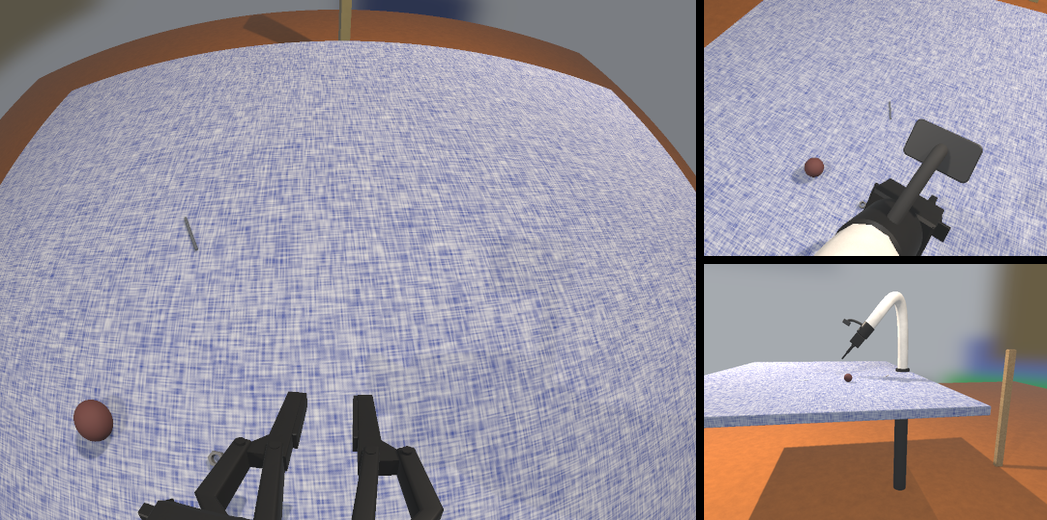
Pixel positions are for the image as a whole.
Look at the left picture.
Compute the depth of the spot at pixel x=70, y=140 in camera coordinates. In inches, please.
The camera is 17.7in from the spot at pixel x=70, y=140.

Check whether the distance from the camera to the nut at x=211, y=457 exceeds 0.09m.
Yes

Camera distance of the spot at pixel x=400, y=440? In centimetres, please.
Approximately 23.4cm.

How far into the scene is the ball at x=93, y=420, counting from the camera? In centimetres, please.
About 18.9cm.

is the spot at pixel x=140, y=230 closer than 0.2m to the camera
No

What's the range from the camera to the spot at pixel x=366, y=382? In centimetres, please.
Somewhere near 26.1cm.

